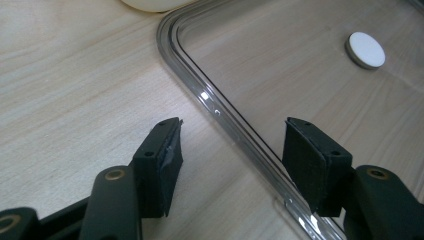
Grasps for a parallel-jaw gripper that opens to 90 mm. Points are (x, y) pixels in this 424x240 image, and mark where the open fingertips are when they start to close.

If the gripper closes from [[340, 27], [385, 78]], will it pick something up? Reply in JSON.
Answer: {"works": true}

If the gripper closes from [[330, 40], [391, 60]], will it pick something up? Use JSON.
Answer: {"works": true}

